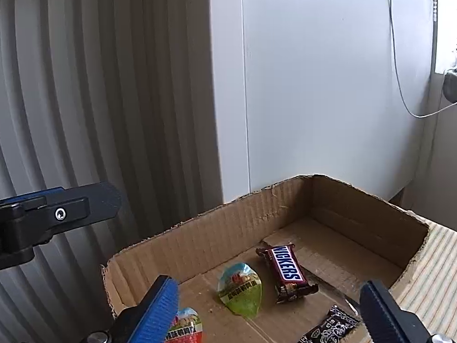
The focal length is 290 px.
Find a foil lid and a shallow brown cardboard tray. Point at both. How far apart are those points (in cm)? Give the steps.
Foil lid: at (243, 290), depth: about 24.0 cm
Shallow brown cardboard tray: at (364, 209), depth: about 30.1 cm
Difference in the image plane: about 14.3 cm
Depth difference = 30.1 - 24.0 = 6.1 cm
Distance = sqrt(difference in the image plane^2 + depth difference^2) = sqrt(14.3^2 + 6.1^2) = 15.5 cm
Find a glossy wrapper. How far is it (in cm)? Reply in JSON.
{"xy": [287, 274], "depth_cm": 25.4}
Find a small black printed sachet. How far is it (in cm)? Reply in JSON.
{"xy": [329, 330], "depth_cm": 21.5}
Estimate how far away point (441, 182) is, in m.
0.697
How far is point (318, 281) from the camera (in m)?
0.271
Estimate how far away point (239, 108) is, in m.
0.254
